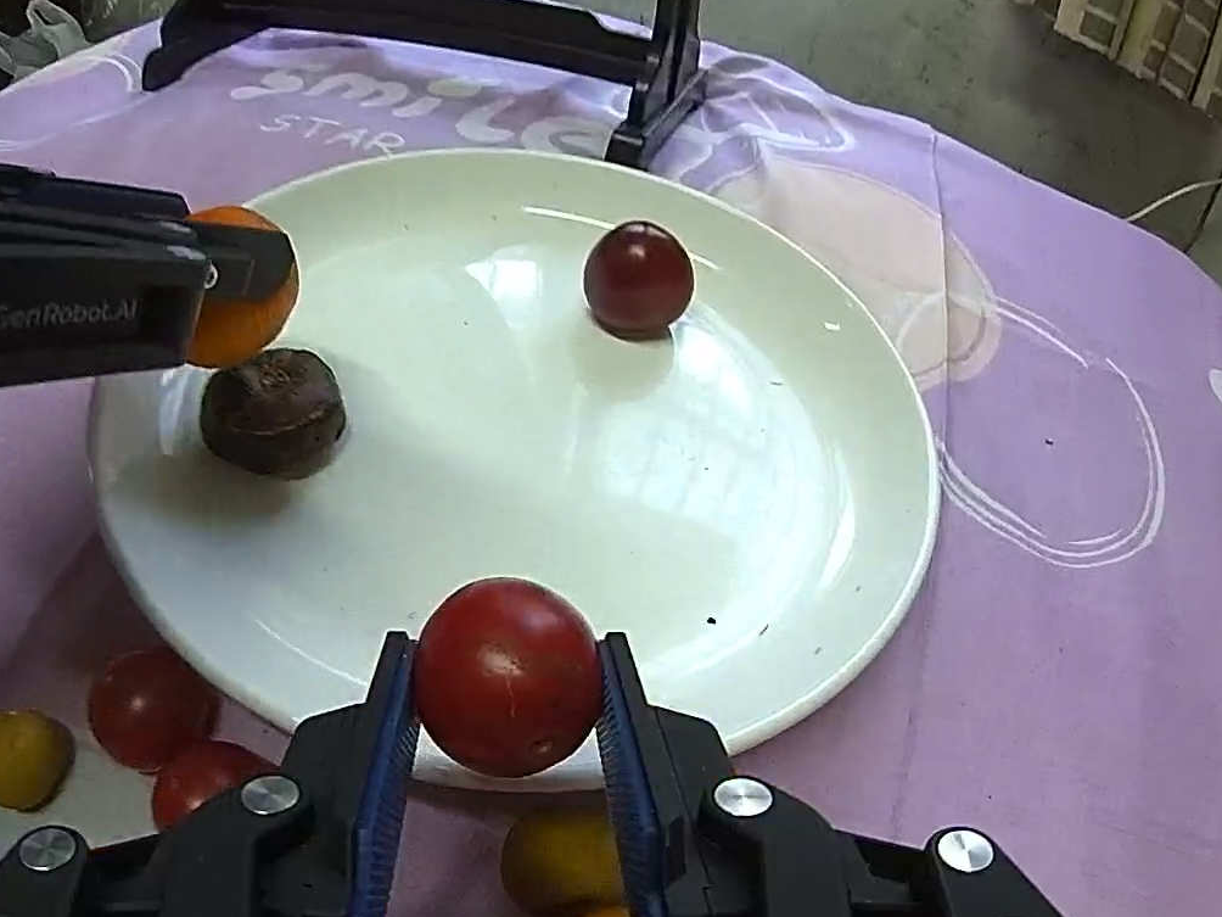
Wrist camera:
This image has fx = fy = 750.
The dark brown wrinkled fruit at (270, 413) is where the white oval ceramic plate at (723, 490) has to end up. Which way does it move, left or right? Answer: left
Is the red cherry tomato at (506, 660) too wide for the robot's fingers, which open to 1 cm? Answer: yes
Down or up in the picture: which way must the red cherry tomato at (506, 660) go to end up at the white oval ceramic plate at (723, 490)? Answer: up
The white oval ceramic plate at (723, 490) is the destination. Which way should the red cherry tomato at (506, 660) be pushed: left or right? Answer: right
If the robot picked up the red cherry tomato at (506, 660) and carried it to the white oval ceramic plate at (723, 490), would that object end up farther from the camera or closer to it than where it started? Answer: farther
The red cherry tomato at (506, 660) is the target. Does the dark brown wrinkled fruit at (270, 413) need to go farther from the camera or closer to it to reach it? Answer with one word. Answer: closer
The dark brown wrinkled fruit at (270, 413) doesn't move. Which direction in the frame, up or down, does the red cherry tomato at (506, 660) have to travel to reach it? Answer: up
